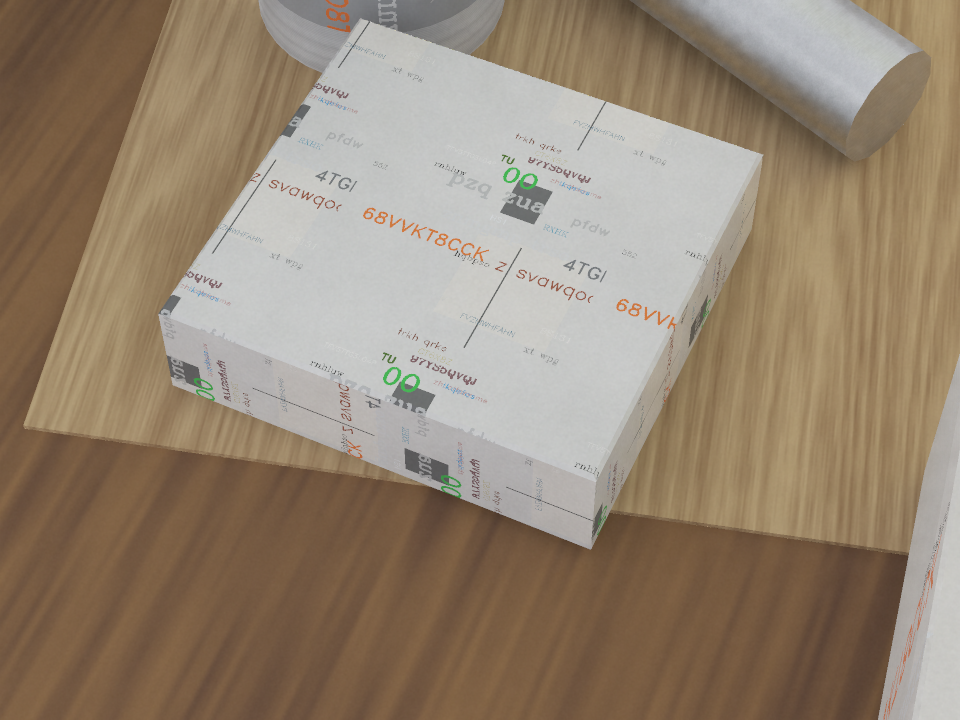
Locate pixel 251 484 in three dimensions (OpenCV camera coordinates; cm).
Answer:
(-4.3, 2.4, 41.7)

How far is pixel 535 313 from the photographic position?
1.340 feet

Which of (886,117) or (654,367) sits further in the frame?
(886,117)

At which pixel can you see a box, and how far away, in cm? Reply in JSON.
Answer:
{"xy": [465, 278], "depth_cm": 41.3}

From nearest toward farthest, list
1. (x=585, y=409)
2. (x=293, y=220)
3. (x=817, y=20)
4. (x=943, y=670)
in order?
(x=943, y=670), (x=585, y=409), (x=293, y=220), (x=817, y=20)

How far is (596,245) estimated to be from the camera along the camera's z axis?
41.8 cm

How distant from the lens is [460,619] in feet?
1.313

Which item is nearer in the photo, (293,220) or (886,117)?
(293,220)

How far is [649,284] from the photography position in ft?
1.353

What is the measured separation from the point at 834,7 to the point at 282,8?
0.382ft

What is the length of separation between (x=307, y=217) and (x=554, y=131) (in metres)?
0.053

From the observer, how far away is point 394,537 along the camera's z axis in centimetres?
41.0

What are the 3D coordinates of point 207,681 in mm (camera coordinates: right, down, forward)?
(-49, 57, 393)

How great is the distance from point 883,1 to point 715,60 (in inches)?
1.89

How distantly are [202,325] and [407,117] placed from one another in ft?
0.207

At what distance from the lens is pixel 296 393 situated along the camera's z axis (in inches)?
16.13

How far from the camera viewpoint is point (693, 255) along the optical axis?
416mm

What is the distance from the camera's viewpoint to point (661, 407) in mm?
424
